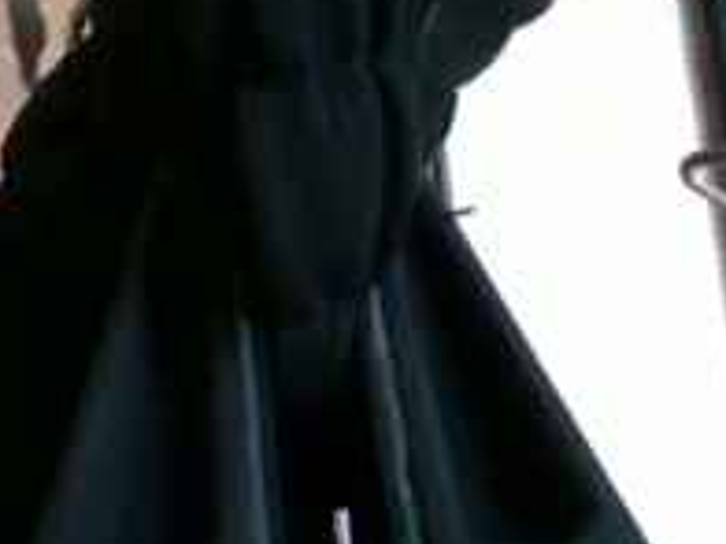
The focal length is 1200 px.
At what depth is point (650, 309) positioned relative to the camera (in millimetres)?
1441

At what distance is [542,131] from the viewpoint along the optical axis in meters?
1.448

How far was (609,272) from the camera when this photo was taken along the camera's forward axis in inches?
56.57

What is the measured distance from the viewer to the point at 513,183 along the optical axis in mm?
1428

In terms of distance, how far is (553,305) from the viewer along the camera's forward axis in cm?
141.5

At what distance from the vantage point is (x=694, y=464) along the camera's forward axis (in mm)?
1421

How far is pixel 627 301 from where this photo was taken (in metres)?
1.436

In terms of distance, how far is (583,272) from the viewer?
4.690 ft
